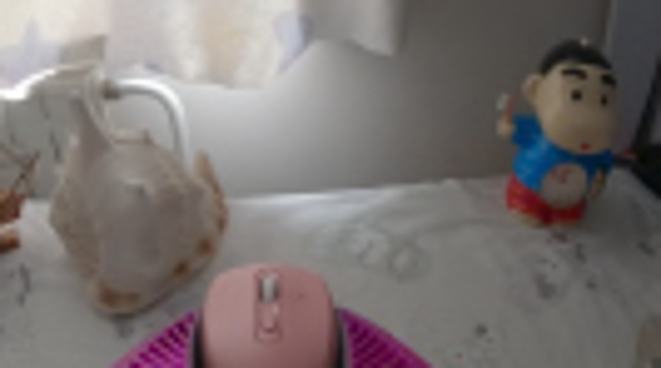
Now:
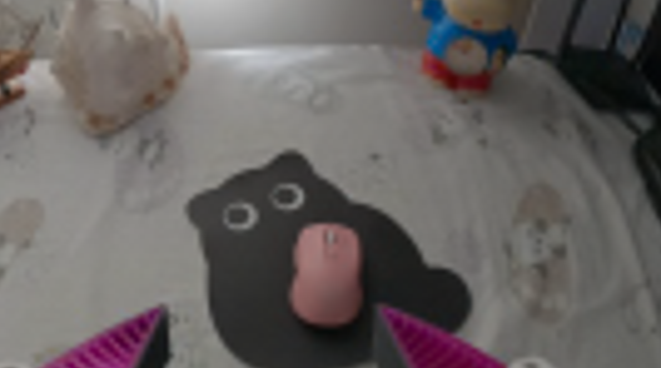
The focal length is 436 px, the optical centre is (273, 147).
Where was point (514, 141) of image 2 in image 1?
[619, 275]
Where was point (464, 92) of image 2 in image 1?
[559, 225]
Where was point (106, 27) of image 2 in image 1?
[123, 178]
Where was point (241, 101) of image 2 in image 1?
[302, 269]
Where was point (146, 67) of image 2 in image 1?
[176, 229]
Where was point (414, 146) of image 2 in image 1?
[523, 307]
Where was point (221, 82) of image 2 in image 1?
[272, 241]
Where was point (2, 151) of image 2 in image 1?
out of view
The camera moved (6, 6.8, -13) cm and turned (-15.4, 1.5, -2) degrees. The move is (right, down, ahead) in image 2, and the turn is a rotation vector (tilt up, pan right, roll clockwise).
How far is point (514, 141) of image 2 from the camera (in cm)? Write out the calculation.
Same point in image 1: (619, 275)
Lens distortion: too large to triangulate
Depth ≈ 54.2 cm
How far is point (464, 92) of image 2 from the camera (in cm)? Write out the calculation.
Same point in image 1: (559, 225)
Lens distortion: too large to triangulate
Depth ≈ 61.2 cm
